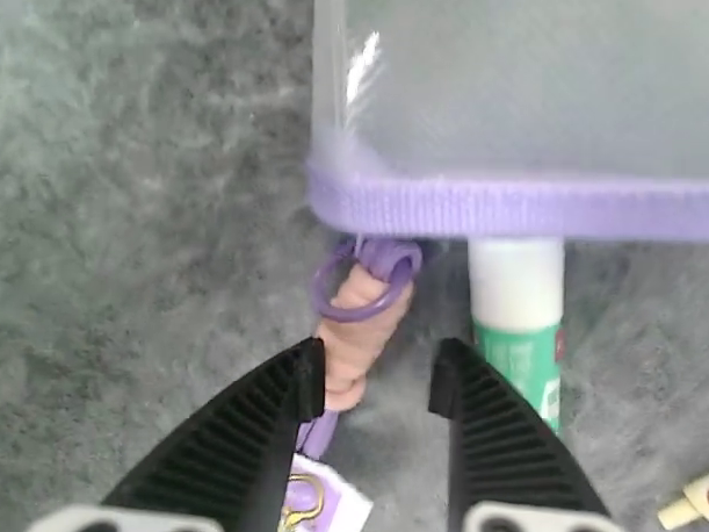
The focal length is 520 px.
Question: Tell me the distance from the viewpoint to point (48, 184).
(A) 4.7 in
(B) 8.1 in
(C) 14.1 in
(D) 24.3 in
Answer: (A) 4.7 in

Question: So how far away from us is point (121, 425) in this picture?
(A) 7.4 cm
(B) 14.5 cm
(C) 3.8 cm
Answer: (B) 14.5 cm

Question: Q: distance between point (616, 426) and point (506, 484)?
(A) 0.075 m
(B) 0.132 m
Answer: (A) 0.075 m

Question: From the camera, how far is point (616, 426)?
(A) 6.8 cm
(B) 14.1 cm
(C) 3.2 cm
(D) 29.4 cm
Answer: (B) 14.1 cm

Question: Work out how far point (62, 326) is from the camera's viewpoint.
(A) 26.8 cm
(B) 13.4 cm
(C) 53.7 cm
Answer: (B) 13.4 cm

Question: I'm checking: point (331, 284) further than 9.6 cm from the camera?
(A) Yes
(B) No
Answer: (A) Yes

